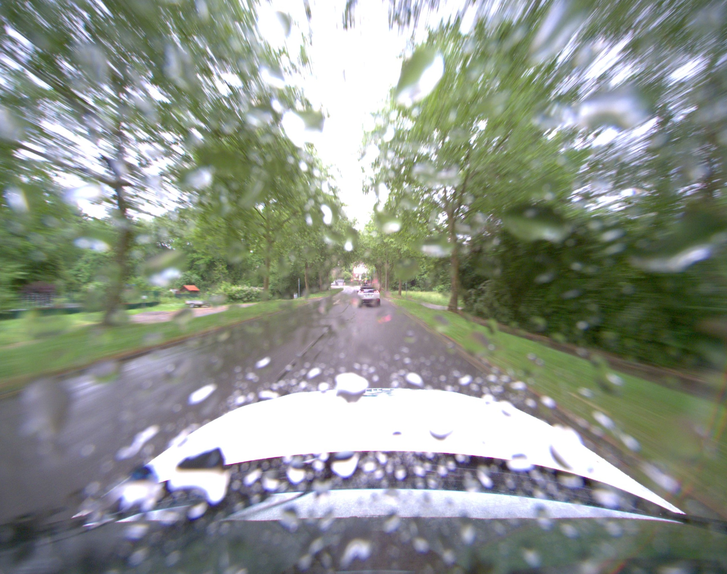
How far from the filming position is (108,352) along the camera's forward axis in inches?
227

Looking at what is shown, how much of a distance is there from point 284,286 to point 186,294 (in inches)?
571

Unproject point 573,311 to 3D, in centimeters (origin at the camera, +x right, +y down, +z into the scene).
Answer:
(1004, 126, 1334)

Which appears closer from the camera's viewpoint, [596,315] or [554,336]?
[596,315]

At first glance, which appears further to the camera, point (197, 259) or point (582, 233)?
point (197, 259)

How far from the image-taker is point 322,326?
1017 centimetres

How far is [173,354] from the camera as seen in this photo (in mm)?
7916

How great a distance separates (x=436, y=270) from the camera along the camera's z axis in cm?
2793

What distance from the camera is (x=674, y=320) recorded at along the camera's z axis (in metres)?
9.55

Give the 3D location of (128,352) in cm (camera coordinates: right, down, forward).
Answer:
(-542, 148, 613)

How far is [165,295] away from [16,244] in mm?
14184

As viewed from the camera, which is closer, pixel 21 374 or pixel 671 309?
pixel 21 374

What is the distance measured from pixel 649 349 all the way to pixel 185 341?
1568 centimetres

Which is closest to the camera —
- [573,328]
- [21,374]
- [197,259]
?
[21,374]

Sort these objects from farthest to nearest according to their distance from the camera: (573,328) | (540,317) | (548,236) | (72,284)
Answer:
(72,284) → (540,317) → (548,236) → (573,328)

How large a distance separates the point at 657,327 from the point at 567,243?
15.9 feet

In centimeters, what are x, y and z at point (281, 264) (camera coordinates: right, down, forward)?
(-1587, -367, 4936)

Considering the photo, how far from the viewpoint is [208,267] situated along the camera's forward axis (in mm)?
62826

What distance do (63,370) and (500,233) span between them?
60.7 feet

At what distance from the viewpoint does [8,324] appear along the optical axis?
16.2 meters

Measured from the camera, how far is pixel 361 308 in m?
18.8

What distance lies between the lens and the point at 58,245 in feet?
109

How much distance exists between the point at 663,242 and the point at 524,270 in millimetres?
5120
